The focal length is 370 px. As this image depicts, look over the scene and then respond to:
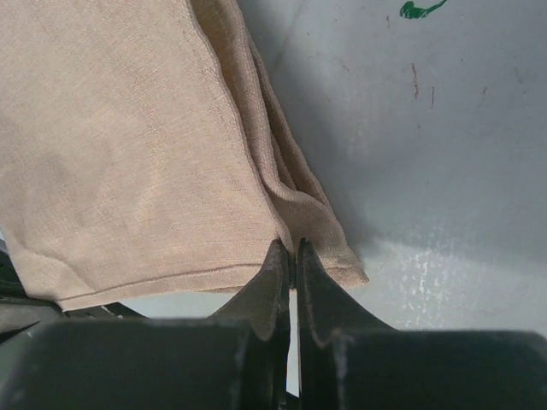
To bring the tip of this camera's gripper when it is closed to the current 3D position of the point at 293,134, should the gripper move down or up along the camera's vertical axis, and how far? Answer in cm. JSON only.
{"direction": "up", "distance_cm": 4.3}

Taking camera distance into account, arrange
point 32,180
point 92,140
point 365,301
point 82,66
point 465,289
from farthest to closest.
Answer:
1. point 32,180
2. point 92,140
3. point 82,66
4. point 365,301
5. point 465,289

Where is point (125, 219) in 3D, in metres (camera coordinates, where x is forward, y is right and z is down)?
(0.239, -0.093, 0.009)

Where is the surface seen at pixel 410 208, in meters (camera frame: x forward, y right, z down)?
(0.124, 0.047, 0.001)

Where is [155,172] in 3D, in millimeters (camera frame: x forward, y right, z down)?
(201, -62, -17)

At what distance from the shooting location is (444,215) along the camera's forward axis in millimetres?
118

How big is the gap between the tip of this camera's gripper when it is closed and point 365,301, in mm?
45

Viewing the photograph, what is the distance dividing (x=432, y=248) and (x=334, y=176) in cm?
4.4

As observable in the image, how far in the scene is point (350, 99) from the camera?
115mm

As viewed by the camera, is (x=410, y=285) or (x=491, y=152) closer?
(x=491, y=152)

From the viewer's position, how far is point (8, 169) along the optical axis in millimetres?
277

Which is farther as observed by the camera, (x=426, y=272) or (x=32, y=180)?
(x=32, y=180)

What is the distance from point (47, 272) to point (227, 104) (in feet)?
0.737

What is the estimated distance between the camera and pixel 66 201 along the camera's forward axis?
26.4 centimetres

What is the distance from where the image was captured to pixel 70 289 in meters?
0.282

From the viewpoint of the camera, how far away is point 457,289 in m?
0.132

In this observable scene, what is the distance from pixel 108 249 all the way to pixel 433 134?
22.9 cm

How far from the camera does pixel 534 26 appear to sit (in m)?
0.079

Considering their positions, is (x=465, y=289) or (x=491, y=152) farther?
(x=465, y=289)

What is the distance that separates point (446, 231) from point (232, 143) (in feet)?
0.291

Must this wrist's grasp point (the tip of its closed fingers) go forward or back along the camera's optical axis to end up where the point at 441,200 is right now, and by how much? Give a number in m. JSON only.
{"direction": "back", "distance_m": 0.033}

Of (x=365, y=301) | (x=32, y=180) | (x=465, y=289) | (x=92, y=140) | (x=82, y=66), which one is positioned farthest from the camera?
(x=32, y=180)

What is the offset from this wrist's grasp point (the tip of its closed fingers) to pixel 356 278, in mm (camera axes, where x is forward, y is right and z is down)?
(2, 26, 14)

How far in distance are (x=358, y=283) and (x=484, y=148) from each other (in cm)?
7.6

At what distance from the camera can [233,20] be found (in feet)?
0.393

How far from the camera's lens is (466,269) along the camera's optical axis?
125 mm

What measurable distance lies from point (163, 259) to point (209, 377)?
22.1 cm
